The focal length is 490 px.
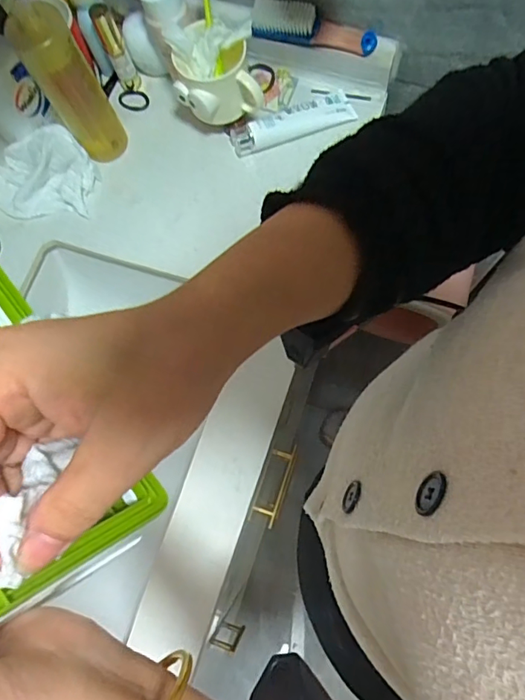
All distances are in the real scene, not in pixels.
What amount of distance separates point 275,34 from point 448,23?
8.61 inches

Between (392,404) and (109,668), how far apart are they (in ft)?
0.69

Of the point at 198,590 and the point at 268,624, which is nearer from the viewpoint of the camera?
the point at 198,590

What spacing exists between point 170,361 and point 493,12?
2.015 feet

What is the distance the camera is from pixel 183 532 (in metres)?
0.55

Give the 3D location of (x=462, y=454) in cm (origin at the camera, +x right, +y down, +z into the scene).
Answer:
(8.7, 4.5, 20.6)

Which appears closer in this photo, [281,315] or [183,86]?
[281,315]

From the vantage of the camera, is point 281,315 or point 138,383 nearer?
point 138,383

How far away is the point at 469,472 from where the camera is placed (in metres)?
0.20

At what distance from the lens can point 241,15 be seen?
671 millimetres

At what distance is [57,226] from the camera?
2.187 ft

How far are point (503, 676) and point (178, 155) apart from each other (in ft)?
2.19

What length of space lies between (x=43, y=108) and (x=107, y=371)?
0.63 meters

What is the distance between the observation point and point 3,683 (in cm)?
14.0

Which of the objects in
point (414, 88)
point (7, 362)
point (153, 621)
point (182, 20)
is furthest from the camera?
point (414, 88)

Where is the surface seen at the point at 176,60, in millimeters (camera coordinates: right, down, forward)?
(-103, -349, 595)

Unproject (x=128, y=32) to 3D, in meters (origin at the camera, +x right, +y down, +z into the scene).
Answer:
(-0.182, -0.433, 0.677)

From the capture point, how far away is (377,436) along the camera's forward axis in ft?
1.01

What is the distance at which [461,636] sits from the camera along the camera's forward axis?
171 millimetres

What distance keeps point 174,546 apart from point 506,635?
1.467 ft

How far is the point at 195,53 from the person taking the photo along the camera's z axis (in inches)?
23.63

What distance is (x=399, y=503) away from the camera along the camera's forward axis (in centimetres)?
24.1

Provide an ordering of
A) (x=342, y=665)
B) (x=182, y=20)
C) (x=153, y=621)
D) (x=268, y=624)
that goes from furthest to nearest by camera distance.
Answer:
(x=268, y=624), (x=182, y=20), (x=153, y=621), (x=342, y=665)
